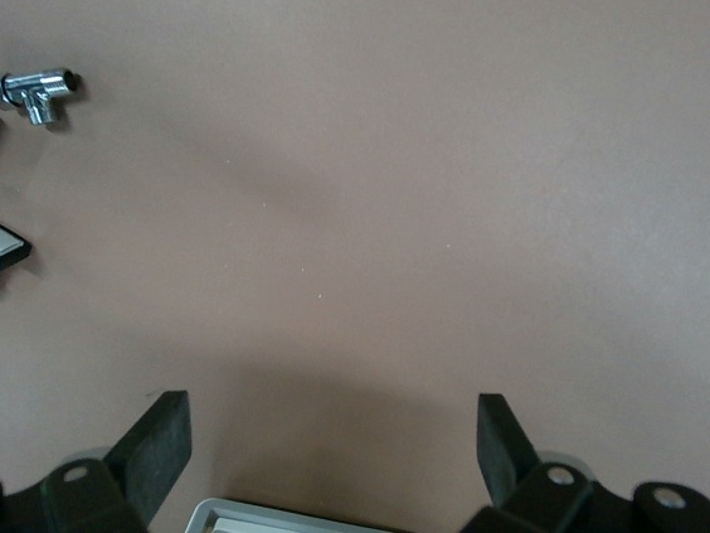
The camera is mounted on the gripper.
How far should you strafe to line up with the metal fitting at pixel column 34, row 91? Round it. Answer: left by 23cm
